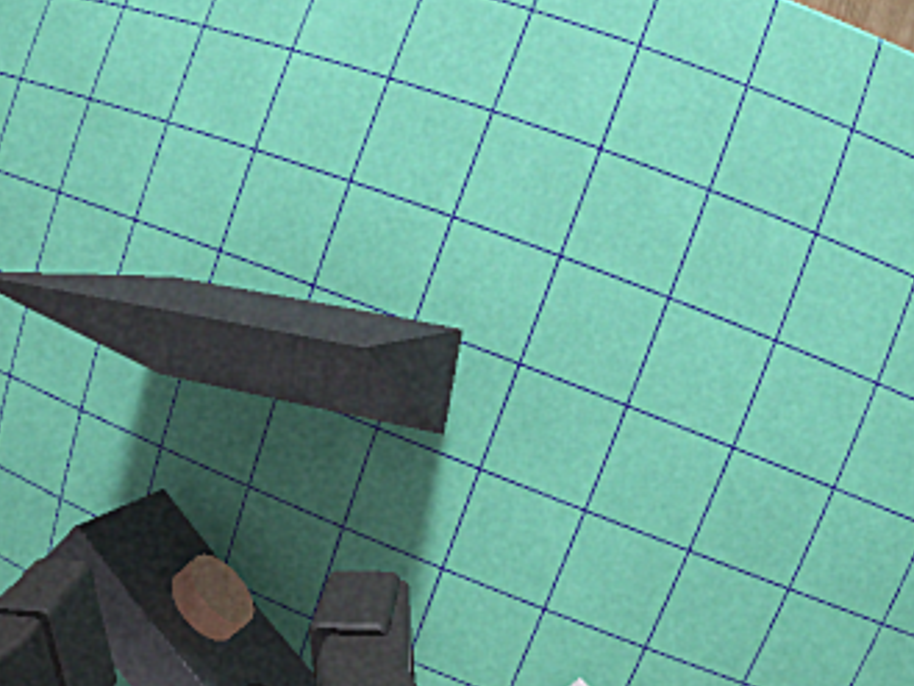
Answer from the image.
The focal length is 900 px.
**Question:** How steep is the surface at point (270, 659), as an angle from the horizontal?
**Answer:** 90 degrees

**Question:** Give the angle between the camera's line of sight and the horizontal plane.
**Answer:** 79 degrees

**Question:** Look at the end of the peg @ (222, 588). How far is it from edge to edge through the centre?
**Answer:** 2.5 cm

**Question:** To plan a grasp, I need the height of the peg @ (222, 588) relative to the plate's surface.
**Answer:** 0.9 cm

